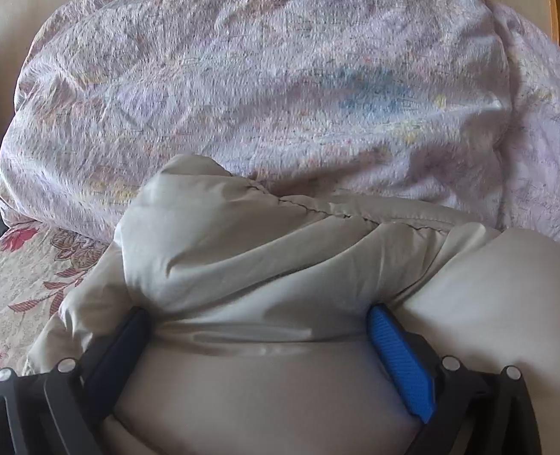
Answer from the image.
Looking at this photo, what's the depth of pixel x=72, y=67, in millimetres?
about 174 millimetres
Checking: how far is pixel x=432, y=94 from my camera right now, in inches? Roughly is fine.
about 6 inches
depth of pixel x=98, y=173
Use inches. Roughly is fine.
about 7 inches
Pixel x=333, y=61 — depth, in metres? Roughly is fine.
about 0.15 metres
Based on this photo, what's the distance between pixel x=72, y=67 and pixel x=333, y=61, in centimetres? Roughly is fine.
about 26 centimetres
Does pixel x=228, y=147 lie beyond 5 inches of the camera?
yes
